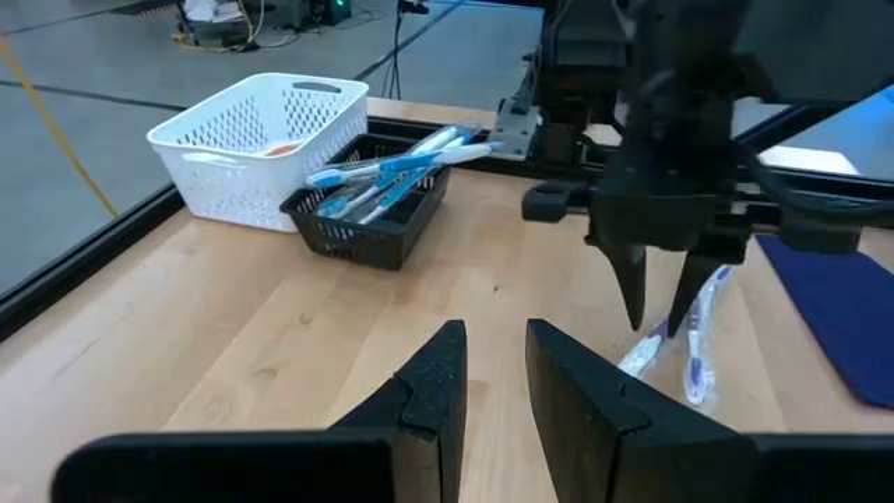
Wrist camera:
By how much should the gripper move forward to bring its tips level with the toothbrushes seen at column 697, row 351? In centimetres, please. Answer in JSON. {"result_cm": 17.8}
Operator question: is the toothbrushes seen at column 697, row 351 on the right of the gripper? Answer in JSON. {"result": true}
